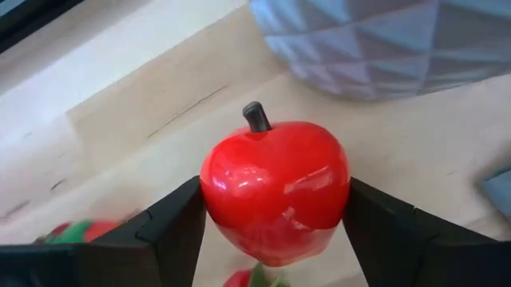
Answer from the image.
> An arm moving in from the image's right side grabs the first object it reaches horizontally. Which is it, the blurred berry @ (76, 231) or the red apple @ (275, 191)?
the red apple
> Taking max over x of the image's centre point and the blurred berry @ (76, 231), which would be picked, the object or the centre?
the centre
